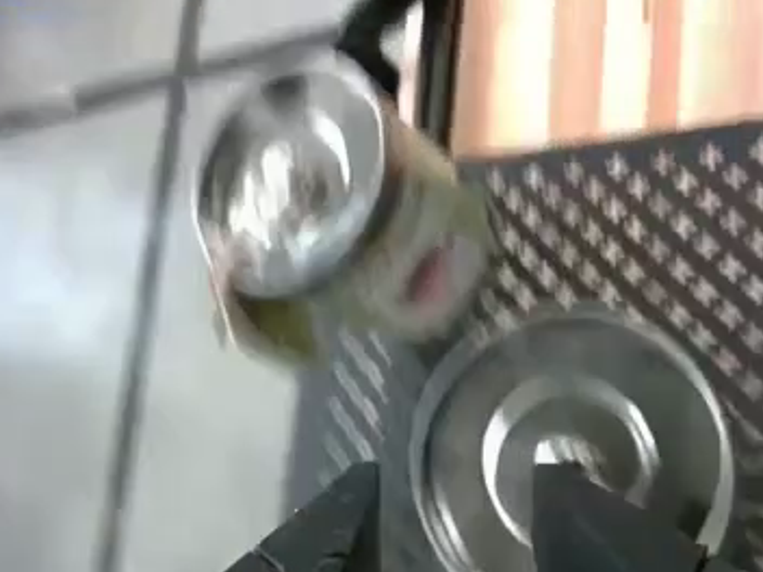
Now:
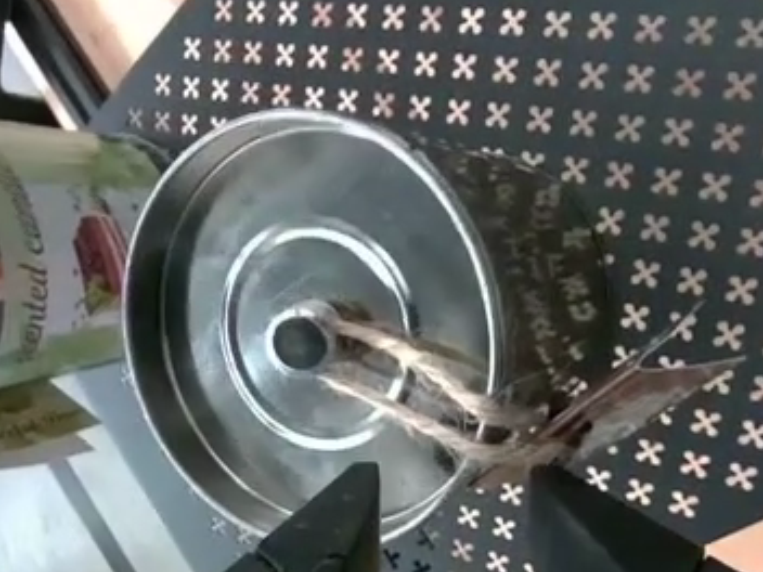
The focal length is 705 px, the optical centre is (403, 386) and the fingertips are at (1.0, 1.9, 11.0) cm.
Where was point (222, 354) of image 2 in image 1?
[483, 432]
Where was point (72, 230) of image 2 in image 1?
[425, 249]
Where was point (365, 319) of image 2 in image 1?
[606, 479]
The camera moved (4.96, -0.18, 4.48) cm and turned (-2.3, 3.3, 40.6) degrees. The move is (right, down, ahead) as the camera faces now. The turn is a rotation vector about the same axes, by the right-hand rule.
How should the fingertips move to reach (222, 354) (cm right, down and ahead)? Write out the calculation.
In image 1: (483, 432)
Lens distortion: small
Corrected for the turn = (483, 432) rotated by (2.3, -3.3, -40.6) degrees = (446, 357)
Parallax in x = 446 - 222 = 224 px
Pixels from centre = 446 - 403 = 43 px
Depth = (focal length * move right - pixels from centre * move ahead) / parallax = (705 * 4.96 - 43 * 4.48) / 224 = (3496.8 - 192.64) / 224 = 3304.16 / 224 = 14.8 cm
Right of the camera = (x - centre x) * depth / focal length = (222 - 403) * 14.8 / 705 = -3.8 cm
Down from the camera = (y - centre y) * depth / focal length = (354 - 386) * 14.8 / 705 = -0.7 cm
From the fingertips = (right, down, depth) - fingertips = (-3.8, -0.7, 14.8) - (1.0, 1.9, 11.0) = (-4.8, -2.6, 3.8) cm
If I closed now, would that point be between the fingertips? no
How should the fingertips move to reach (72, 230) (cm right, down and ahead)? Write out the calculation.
In image 1: (425, 249)
Lens distortion: small
Corrected for the turn = (425, 249) rotated by (2.3, -3.3, -40.6) degrees = (282, 254)
Parallax in x = 282 - 72 = 210 px
Pixels from centre = 282 - 403 = -121 px
Depth = (focal length * move right - pixels from centre * move ahead) / parallax = (705 * 4.96 - (-121) * 4.48) / 210 = (3496.8 - (-542.08)) / 210 = 4038.88 / 210 = 19.2 cm
Right of the camera = (x - centre x) * depth / focal length = (72 - 403) * 19.2 / 705 = -9.0 cm
Down from the camera = (y - centre y) * depth / focal length = (230 - 386) * 19.2 / 705 = -4.2 cm
From the fingertips = (right, down, depth) - fingertips = (-9.0, -4.2, 19.2) - (1.0, 1.9, 11.0) = (-10.0, -6.1, 8.2) cm
If I closed now, would that point be between the fingertips? no
